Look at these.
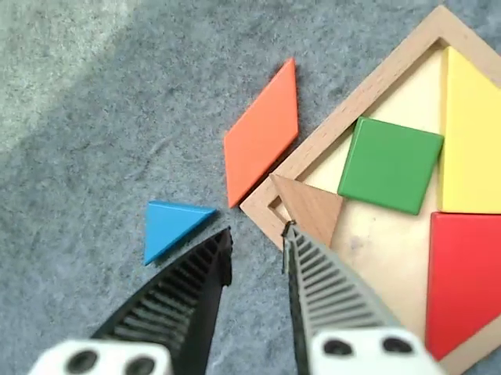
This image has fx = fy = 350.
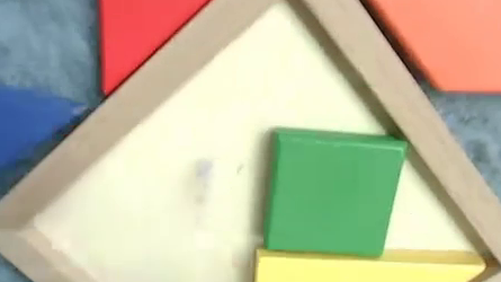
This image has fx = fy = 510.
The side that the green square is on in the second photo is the right.
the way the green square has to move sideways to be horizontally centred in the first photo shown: left.
